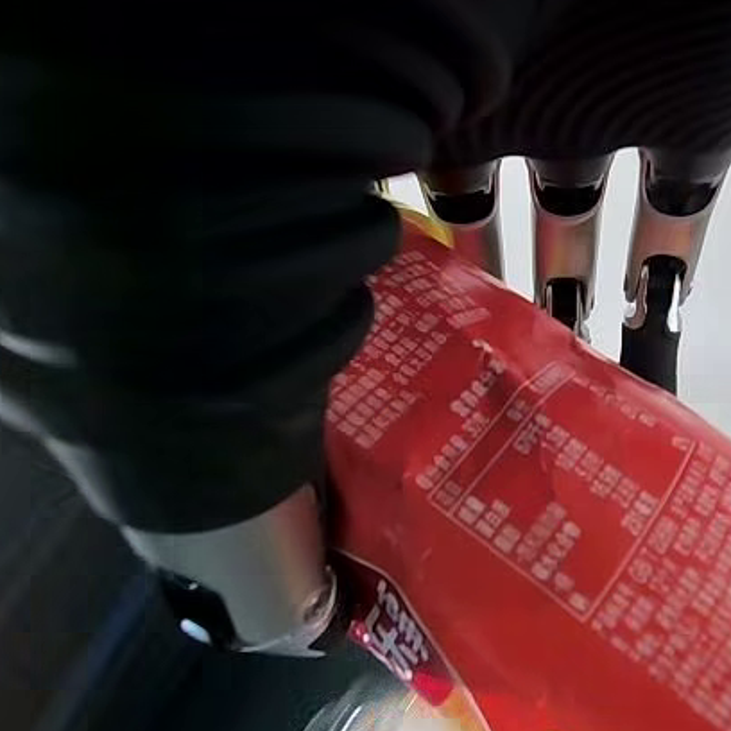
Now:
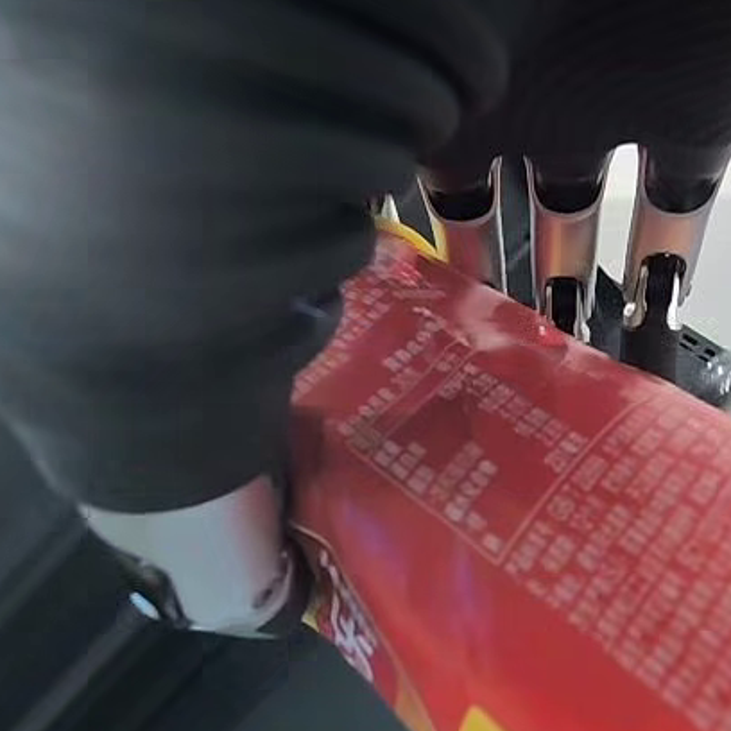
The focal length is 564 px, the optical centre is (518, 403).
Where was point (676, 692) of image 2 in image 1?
moved
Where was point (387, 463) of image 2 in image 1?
moved
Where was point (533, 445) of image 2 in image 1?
moved
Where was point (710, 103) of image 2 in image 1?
on the gripper
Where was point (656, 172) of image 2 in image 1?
on the gripper
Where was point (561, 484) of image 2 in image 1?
moved
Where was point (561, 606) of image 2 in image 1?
moved
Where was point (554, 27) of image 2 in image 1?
on the gripper
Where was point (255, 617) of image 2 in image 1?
on the gripper
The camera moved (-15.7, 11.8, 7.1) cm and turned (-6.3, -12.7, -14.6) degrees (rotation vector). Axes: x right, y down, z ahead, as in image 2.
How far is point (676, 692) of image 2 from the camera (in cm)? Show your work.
In image 1: it moved, so can't triangulate
Depth ≈ 6.6 cm
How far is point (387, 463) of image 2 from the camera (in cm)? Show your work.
In image 1: it moved, so can't triangulate
Depth ≈ 8.4 cm
